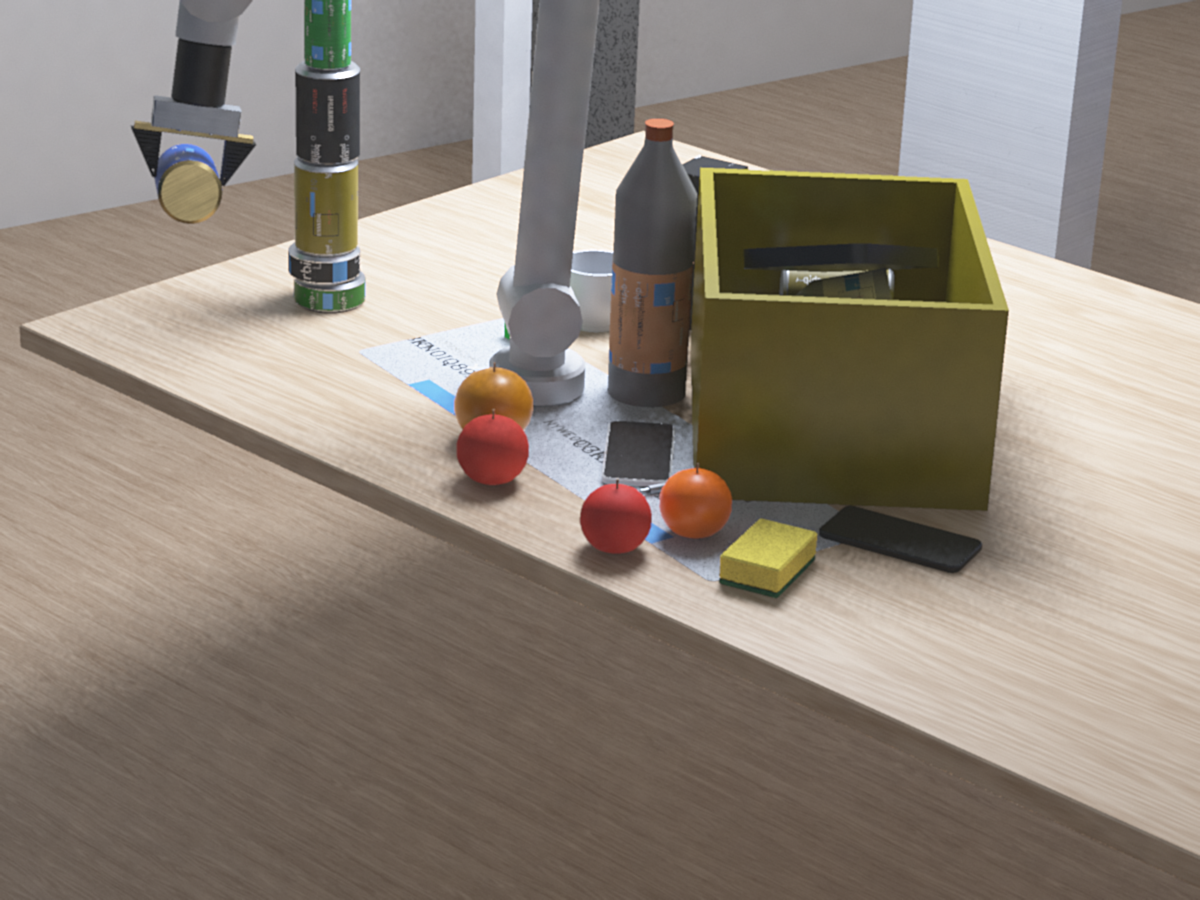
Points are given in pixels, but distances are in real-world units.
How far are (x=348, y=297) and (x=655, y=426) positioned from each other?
0.477 meters

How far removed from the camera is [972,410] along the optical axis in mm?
2733

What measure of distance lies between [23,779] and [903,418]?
1.279 metres

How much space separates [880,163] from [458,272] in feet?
8.192

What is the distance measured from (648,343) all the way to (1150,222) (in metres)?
2.693

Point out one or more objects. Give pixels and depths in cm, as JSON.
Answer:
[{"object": "phone", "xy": [638, 453], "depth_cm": 285.5}]

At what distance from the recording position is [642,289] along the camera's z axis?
2.931m

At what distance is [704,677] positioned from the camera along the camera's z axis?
3.671 m

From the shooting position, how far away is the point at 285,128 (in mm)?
5447

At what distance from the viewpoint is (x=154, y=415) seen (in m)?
4.387

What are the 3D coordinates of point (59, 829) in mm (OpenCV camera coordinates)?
(-650, 456, 3274)

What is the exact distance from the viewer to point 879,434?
2.746 meters

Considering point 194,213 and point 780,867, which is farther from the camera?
point 780,867

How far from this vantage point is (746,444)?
108.39 inches

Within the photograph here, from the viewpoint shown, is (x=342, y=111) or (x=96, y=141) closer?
(x=342, y=111)

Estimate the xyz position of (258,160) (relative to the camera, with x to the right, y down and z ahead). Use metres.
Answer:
(-0.682, -0.578, 5.436)

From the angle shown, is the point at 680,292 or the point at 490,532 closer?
the point at 490,532

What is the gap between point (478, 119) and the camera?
451.1cm
